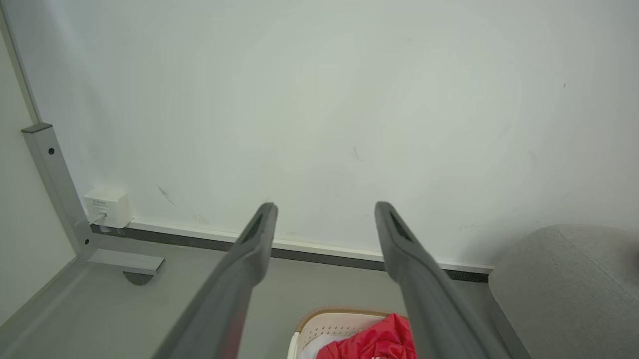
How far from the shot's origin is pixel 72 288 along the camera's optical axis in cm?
54.7

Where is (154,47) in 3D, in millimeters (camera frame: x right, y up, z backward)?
(-327, 283, -465)

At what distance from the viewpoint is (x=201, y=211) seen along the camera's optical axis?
0.659m

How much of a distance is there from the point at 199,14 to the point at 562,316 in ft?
2.914

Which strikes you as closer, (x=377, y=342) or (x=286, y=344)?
(x=377, y=342)

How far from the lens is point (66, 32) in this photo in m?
0.448

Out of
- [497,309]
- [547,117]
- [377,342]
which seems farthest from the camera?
[497,309]

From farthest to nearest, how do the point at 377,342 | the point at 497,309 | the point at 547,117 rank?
the point at 497,309 → the point at 547,117 → the point at 377,342

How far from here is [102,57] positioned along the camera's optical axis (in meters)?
0.472

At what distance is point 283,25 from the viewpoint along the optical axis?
447 millimetres

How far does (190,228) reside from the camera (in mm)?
685

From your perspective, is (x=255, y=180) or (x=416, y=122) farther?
(x=255, y=180)

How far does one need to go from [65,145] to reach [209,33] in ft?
1.532

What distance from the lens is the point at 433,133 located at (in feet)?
1.798

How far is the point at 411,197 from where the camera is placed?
0.632 metres

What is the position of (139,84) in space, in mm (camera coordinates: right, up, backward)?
(-381, 224, -499)

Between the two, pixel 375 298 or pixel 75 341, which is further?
pixel 375 298

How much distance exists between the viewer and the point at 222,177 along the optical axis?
606 millimetres

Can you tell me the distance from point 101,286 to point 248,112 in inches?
21.74

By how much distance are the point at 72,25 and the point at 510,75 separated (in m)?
0.884

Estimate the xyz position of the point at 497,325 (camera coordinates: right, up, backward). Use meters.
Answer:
(0.453, -0.347, -0.602)

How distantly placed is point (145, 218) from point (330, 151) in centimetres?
55.3

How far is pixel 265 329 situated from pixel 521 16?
2.718 feet
